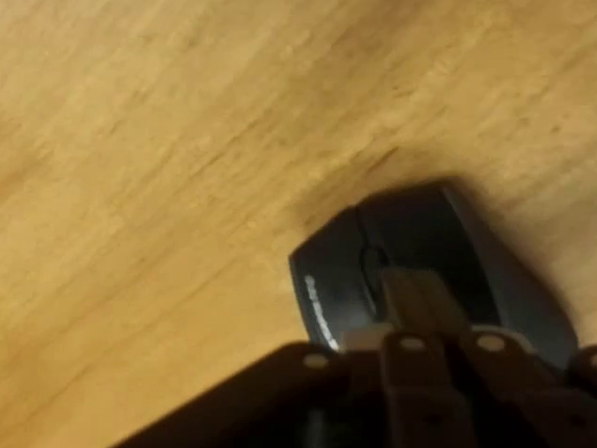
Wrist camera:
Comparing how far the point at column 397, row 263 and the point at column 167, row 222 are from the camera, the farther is the point at column 167, row 222.
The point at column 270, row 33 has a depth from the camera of 19 cm.
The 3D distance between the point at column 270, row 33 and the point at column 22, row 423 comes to 20 cm.
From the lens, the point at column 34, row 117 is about 22 cm away.
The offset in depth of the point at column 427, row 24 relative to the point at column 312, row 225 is -3 cm.
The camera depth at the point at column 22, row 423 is 28 cm.
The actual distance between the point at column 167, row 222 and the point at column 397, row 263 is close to 8 cm.
